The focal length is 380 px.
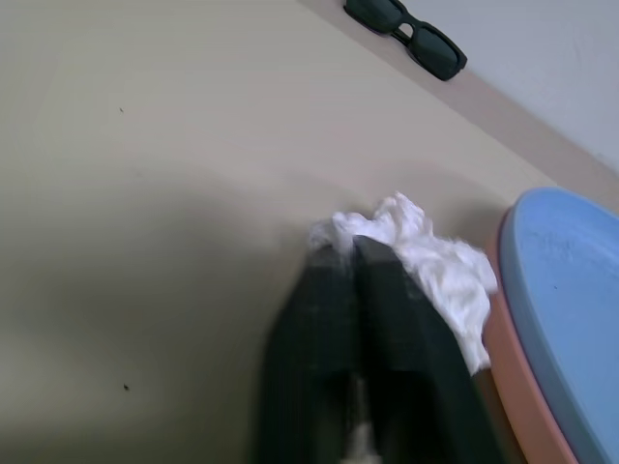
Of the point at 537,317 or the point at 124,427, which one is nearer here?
the point at 124,427

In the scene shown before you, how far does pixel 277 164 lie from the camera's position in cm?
14.7

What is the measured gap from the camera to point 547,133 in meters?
0.441

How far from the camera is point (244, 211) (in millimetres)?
123

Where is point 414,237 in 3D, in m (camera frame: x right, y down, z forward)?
(0.033, 0.002, 0.112)

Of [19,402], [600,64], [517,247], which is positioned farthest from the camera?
[600,64]

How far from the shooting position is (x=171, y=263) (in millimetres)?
99

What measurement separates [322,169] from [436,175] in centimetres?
8.4

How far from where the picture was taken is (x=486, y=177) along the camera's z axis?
24.7 centimetres

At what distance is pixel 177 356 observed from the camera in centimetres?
8.4

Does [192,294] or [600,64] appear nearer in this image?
[192,294]

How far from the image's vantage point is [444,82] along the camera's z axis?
0.364 m

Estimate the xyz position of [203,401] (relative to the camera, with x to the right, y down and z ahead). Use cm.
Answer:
(-2.1, 3.6, 8.0)

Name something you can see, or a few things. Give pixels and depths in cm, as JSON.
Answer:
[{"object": "crumpled white tissue", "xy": [435, 262], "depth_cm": 10.1}]

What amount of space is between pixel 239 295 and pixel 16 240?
5.2 centimetres

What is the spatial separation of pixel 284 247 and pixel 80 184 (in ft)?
0.197

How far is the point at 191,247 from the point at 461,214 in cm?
14.7

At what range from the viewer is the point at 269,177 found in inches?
5.51
